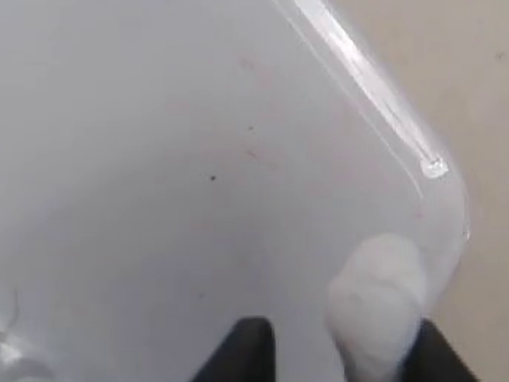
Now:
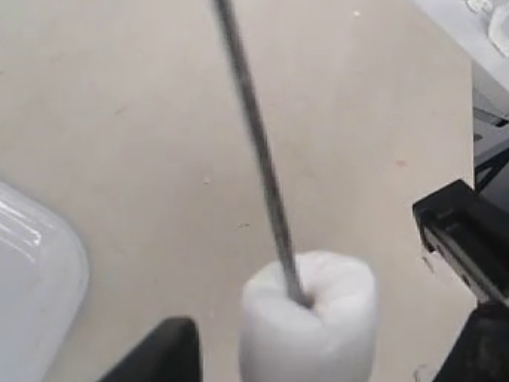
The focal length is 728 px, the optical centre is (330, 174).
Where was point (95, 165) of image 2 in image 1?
[476, 108]
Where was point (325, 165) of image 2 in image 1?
out of view
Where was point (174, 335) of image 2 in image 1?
on the gripper
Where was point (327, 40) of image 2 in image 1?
out of view
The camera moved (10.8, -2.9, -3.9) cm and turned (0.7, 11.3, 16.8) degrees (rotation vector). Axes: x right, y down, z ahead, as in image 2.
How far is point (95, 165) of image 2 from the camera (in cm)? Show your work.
Same point in image 1: (476, 108)
Lens distortion: small
Corrected for the turn = (476, 108) rotated by (-0.7, -11.3, -16.8) degrees = (309, 100)
Shift in x = 309 - 95 = 214 px
Pixels from centre = 309 - 330 = -21 px
Depth = (focal length * move right - pixels from centre * move ahead) / shift = (728 * 10.8 - (-21) * (-3.9)) / 214 = (7862.4 - 81.9) / 214 = 7780.5 / 214 = 36.4 cm
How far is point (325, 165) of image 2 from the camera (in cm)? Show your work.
Same point in image 1: out of view, so can't triangulate
Depth by eye: about 50.1 cm
